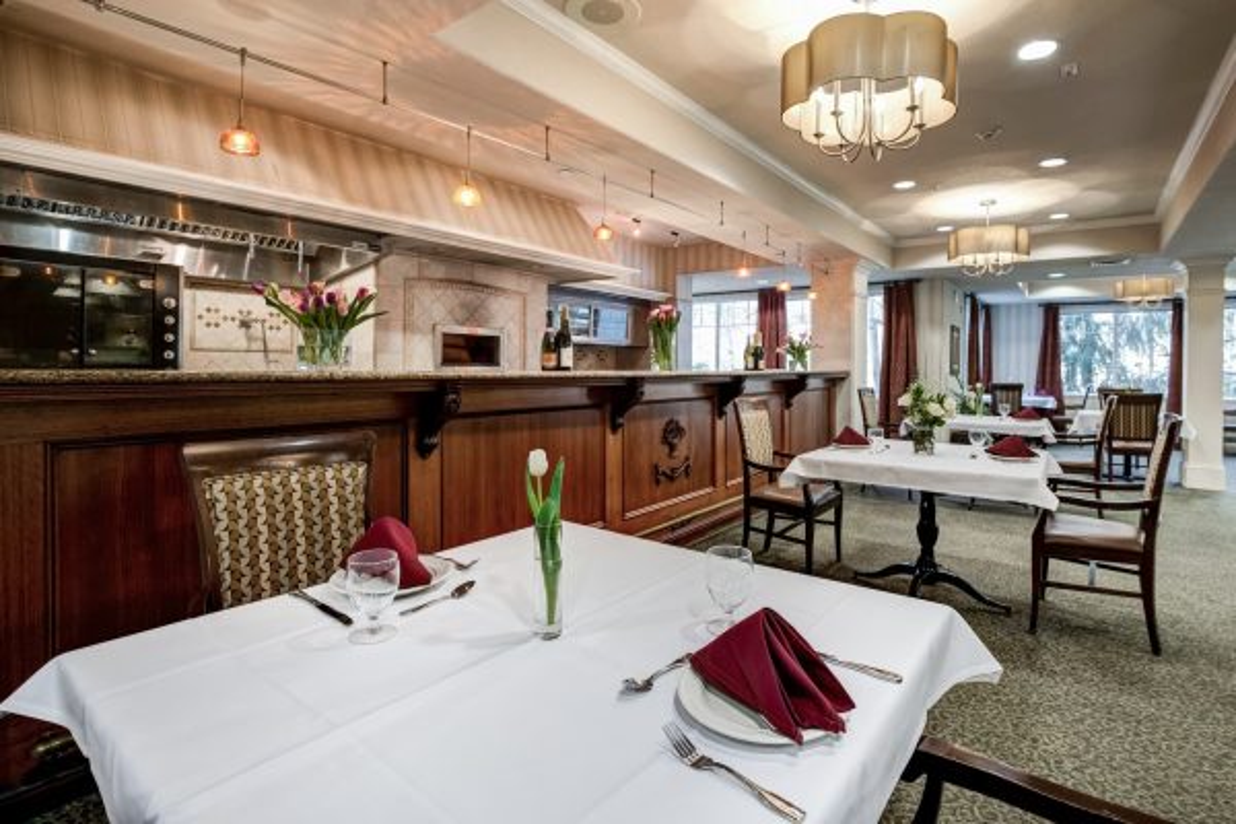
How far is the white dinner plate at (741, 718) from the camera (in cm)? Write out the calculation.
Opposite edges: (681, 668), (831, 738)
Physical size ≈ 21.2 cm
Size in the image = √((831 − 681)² + (738 − 668)²) = 166 px
Focal length ≈ 640 px
Distance from the camera = focal length × physical size / size in the image = 640 × 21.2 / 166 = 81.7 cm
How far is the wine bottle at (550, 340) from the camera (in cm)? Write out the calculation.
Opposite edges: (549, 309), (549, 370)
Physical size ≈ 34.2 cm
Size in the image = 370 − 309 = 61 px
Distance from the camera = focal length × physical size / size in the image = 640 × 34.2 / 61 = 358.8 cm
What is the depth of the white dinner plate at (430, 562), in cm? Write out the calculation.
Opposite edges: (333, 589), (456, 569)
Physical size ≈ 25.9 cm
Size in the image = √((456 − 333)² + (589 − 569)²) = 125 px
Distance from the camera = focal length × physical size / size in the image = 640 × 25.9 / 125 = 132.6 cm
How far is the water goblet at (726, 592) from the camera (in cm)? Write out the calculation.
Opposite edges: (721, 544), (721, 630)
Physical size ≈ 15.2 cm
Size in the image = 630 − 544 = 86 px
Distance from the camera = focal length × physical size / size in the image = 640 × 15.2 / 86 = 113.1 cm
